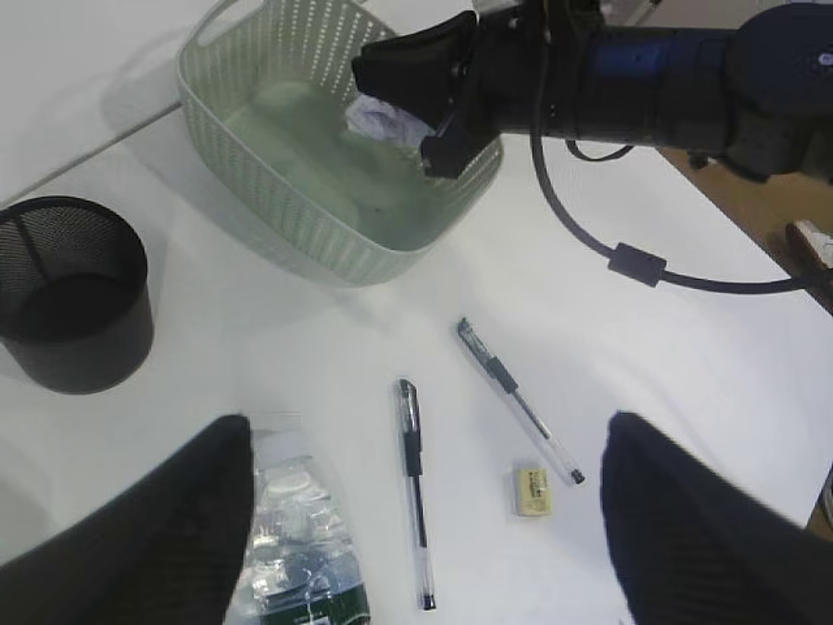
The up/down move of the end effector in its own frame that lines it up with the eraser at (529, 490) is 22 cm down.
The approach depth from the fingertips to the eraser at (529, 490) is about 28 cm.
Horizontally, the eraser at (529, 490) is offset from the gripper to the right.
